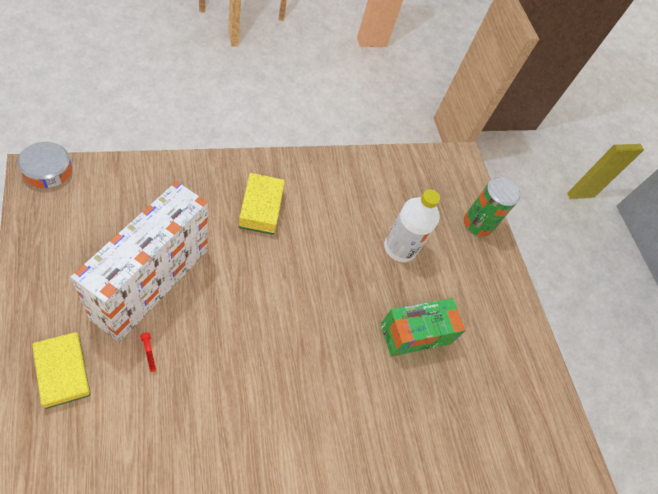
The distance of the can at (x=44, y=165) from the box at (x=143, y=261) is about 346mm.
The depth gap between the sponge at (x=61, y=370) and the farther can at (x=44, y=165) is 157mm.
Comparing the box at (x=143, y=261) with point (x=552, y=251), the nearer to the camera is the box at (x=143, y=261).
